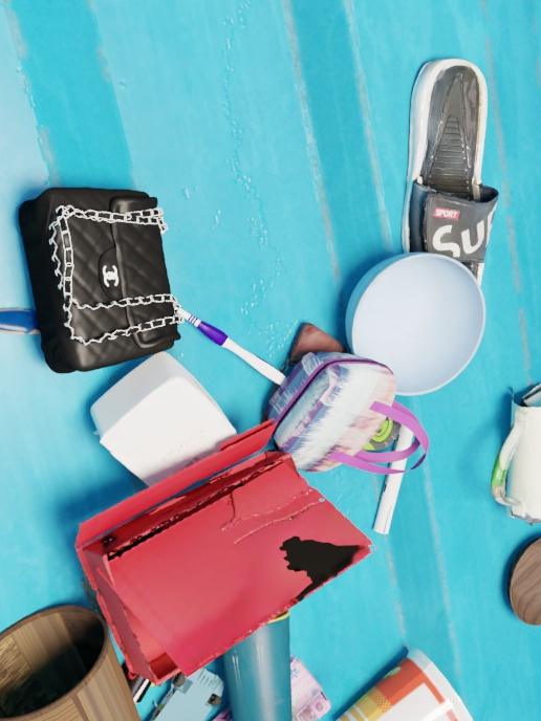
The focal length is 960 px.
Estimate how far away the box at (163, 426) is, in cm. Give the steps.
Edges: (121, 378), (192, 463)
Physical size across the line of sight ≈ 10.3 cm
Size in pixels = √((192 - 121)² + (463 - 378)²) = 111 px
Distance from the camera = focal length × physical size / size in pixels = 960 × 10.3 / 111 = 89.1 cm
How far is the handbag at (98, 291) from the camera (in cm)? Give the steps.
Edges: (82, 187), (113, 365)
Physical size across the line of sight ≈ 15.3 cm
Size in pixels = √((113 - 82)² + (365 - 187)²) = 181 px
Distance from the camera = focal length × physical size / size in pixels = 960 × 15.3 / 181 = 81.1 cm
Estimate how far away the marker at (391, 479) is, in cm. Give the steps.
Edges: (406, 428), (378, 533)
Physical size across the line of sight ≈ 12.2 cm
Size in pixels = √((406 - 378)² + (533 - 428)²) = 109 px
Distance from the camera = focal length × physical size / size in pixels = 960 × 12.2 / 109 = 107.4 cm
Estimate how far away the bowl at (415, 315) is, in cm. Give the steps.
Edges: (413, 253), (413, 396)
Physical size across the line of sight ≈ 14.9 cm
Size in pixels = 396 - 253 = 143 px
Distance from the camera = focal length × physical size / size in pixels = 960 × 14.9 / 143 = 100.0 cm
